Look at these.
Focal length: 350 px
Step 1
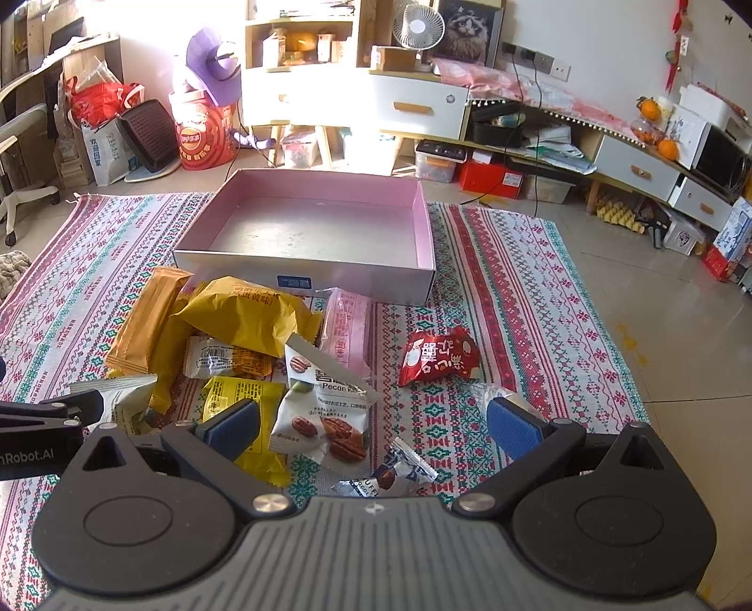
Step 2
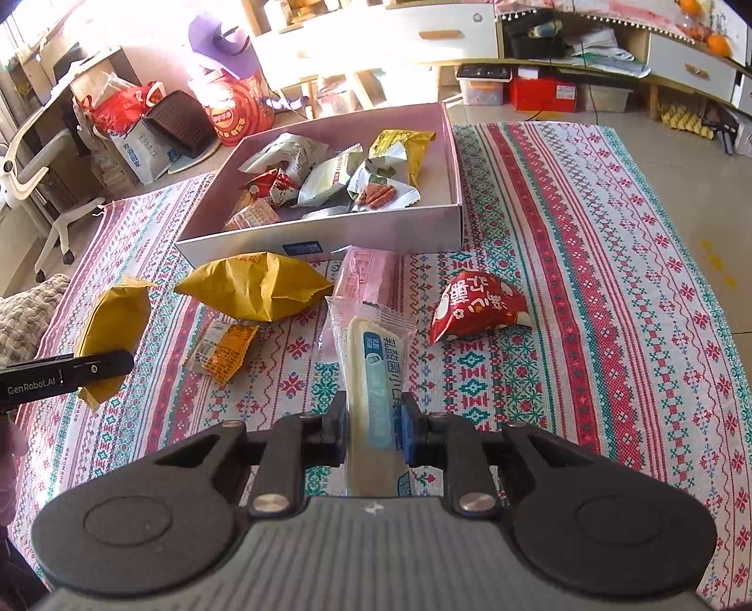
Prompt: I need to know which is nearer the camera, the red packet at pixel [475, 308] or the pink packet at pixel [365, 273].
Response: red packet

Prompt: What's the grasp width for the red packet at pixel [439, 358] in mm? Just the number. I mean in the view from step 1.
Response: 34

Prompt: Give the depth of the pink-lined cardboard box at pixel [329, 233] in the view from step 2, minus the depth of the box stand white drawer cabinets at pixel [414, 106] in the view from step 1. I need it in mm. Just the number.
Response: -748

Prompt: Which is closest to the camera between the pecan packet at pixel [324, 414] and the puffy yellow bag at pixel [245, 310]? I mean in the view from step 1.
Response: pecan packet

